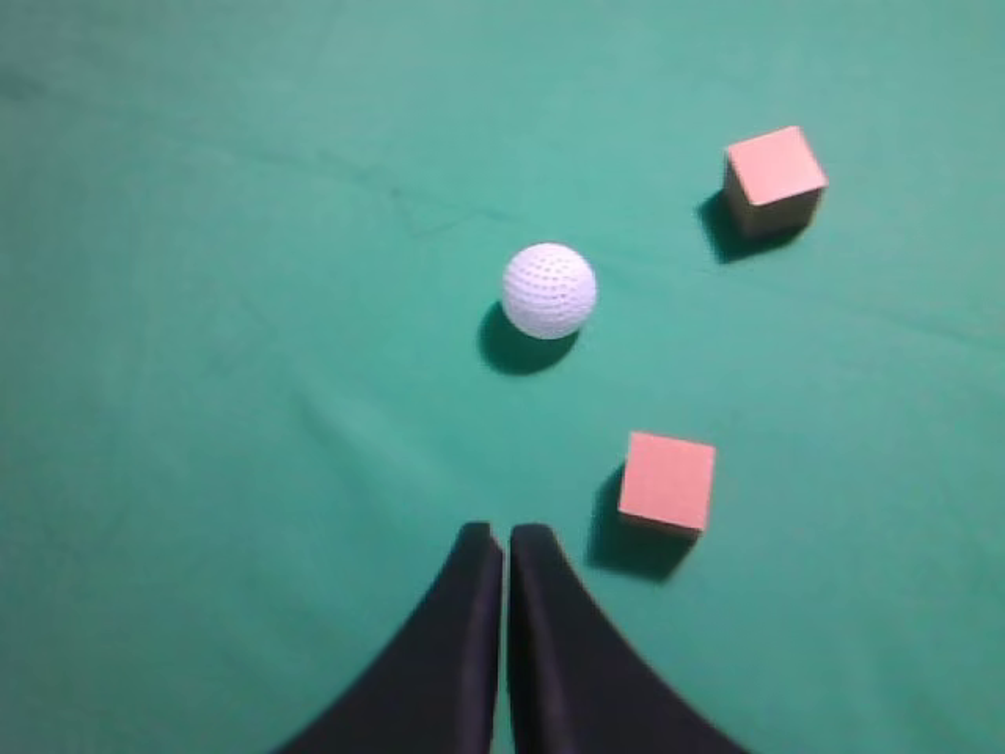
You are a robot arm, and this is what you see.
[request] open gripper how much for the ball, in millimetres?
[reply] A grasp on the ball requires a jaw opening of about 39 mm.
